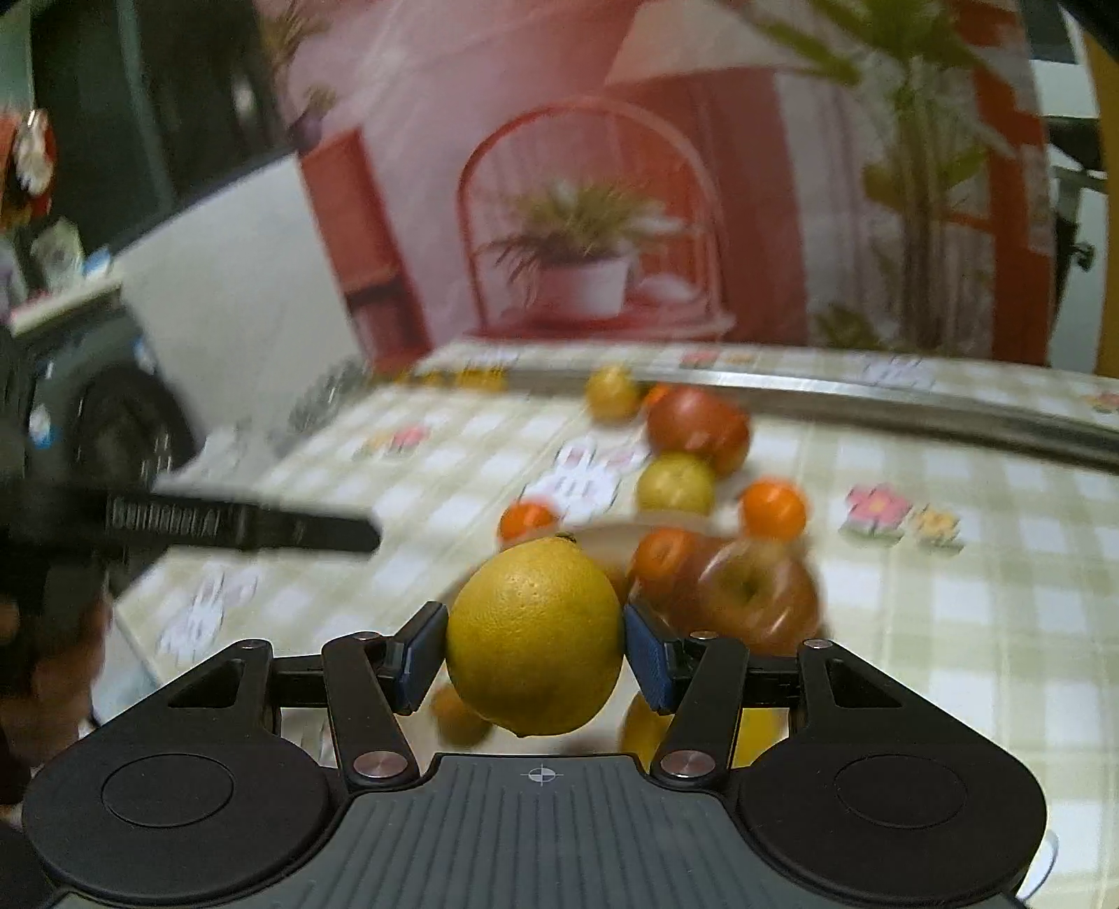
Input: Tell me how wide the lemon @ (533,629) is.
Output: about 4.5cm
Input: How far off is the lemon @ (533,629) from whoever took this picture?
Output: about 12.0cm
